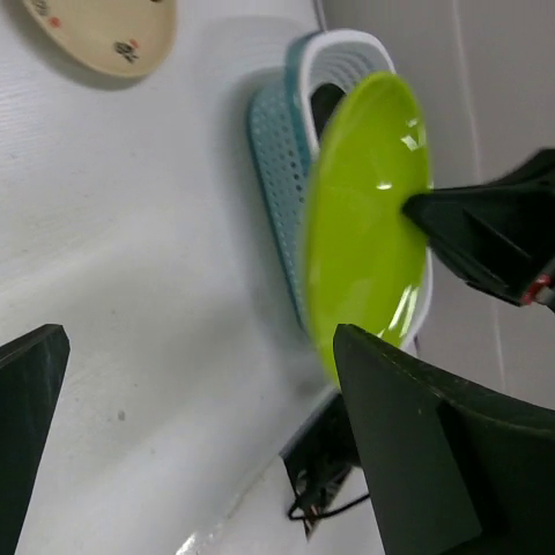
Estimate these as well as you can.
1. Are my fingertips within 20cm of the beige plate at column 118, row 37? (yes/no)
No.
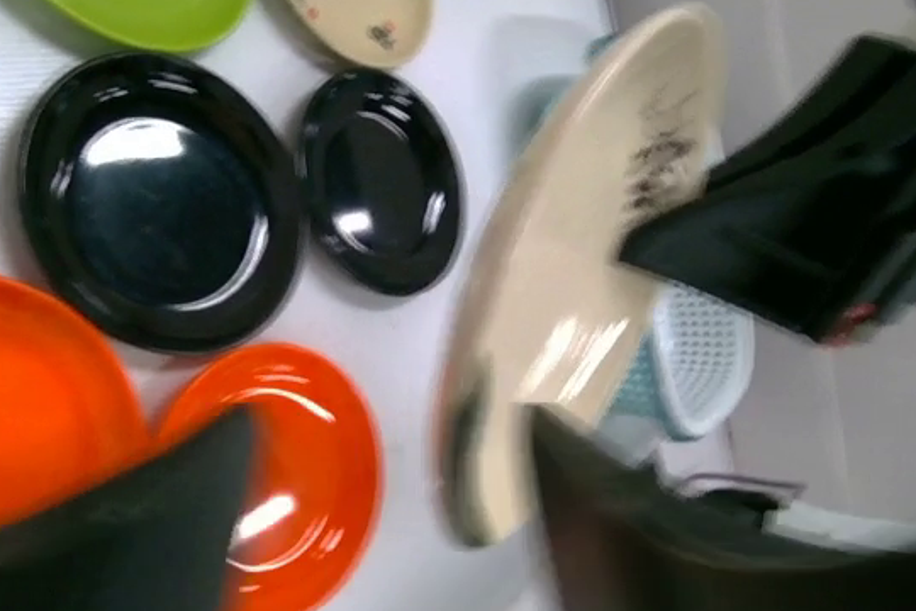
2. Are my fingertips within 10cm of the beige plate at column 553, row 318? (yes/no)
Yes.
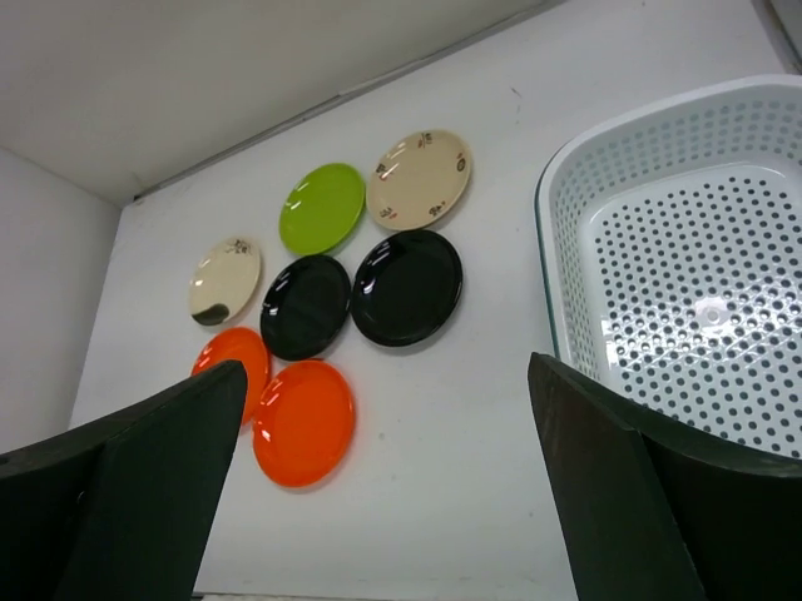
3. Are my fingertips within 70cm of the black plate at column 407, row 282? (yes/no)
Yes.
